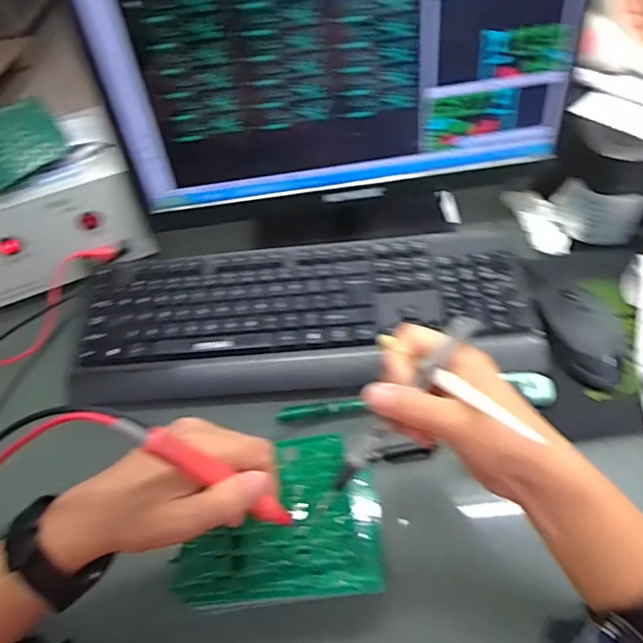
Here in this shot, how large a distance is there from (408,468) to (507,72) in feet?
1.21

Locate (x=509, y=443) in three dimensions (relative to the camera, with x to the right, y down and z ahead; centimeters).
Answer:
(10.8, 7.0, 29.5)

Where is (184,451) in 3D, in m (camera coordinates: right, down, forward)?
(-0.074, 0.070, 0.278)

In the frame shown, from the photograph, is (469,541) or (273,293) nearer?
(469,541)

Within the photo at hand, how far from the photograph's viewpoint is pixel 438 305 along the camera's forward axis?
0.50 m

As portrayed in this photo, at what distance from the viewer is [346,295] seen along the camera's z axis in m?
0.50

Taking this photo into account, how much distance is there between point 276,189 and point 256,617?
383 millimetres

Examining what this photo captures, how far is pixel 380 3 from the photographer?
432 millimetres

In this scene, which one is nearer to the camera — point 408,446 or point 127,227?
point 408,446

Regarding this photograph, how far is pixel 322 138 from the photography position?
2.774ft

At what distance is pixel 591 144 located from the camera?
19.80 inches

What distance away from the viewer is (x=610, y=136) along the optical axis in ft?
1.63

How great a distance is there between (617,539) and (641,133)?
0.39 m

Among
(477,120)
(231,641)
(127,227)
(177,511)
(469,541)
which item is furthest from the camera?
(127,227)

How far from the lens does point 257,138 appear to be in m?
0.78

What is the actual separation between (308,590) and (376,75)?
426mm

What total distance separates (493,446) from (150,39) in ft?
1.38

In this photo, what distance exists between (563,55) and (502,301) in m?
0.23

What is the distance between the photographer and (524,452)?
0.29 m

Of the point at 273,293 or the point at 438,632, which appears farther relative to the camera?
the point at 273,293

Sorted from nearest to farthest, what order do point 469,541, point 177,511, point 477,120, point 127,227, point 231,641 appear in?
point 177,511
point 231,641
point 469,541
point 477,120
point 127,227

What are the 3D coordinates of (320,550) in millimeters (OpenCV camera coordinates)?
(-1, 155, 349)

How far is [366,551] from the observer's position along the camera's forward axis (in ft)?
1.13
